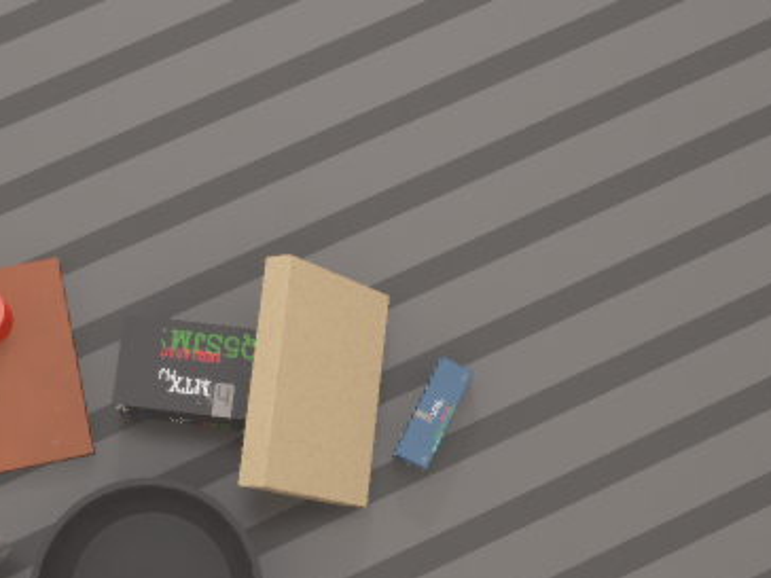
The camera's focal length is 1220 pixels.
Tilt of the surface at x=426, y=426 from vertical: 90°
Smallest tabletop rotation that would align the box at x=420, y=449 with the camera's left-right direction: 64°
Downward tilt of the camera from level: 76°
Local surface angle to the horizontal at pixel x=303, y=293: 48°
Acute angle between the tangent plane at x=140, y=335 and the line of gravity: 90°
